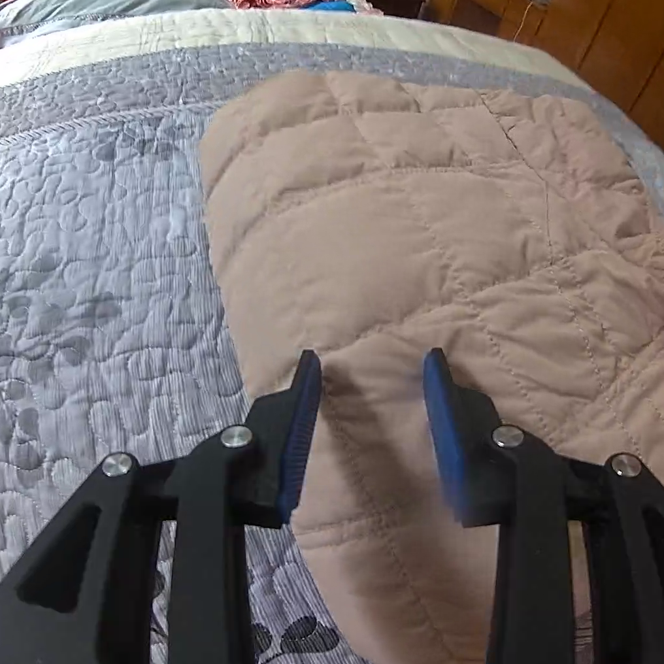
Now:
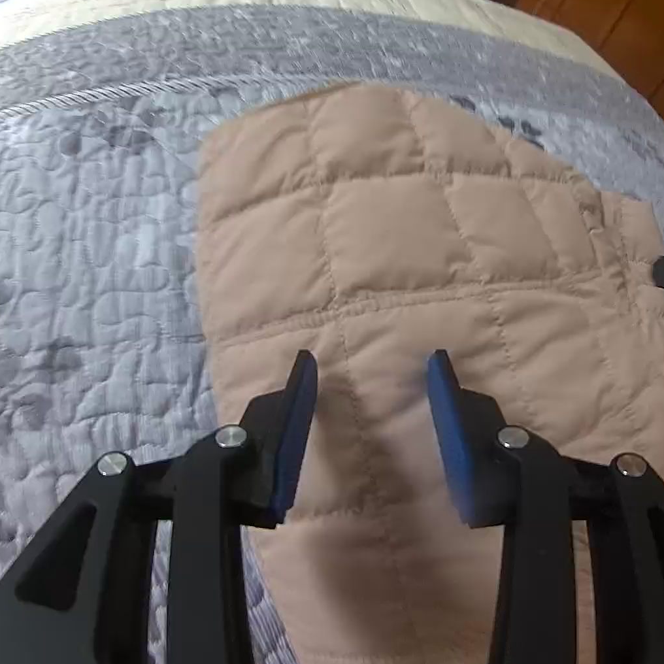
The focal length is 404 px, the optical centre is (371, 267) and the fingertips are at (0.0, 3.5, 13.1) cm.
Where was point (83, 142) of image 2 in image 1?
[117, 151]
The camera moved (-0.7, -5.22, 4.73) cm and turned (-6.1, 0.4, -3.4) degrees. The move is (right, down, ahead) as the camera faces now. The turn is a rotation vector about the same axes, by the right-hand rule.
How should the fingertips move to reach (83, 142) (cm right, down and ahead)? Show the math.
Match in image 1: (117, 151)
Lens distortion: noticeable, but triangulation still works here
Without the rotation = (117, 151) rotated by (6.1, -0.4, 3.4) degrees = (112, 86)
Disparity in y = 86 - 142 = -56 px
Pixels from centre = 86 - 267 = -181 px
Depth = (focal length * move down - pixels from centre * move ahead) / disparity = (404 * (-5.22) - (-181) * 4.73) / (-56) = (-2108.88 - (-856.13)) / (-56) = -1252.75 / (-56) = 22.4 cm
Right of the camera: about -20.6 cm
Down from the camera: about -8.9 cm
From the fingertips = (right, down, depth) - fingertips = (-20.6, -8.9, 22.4) - (0.0, 3.5, 13.1) = (-20.6, -12.4, 9.3) cm
Would the fingertips close on that exact spot? no
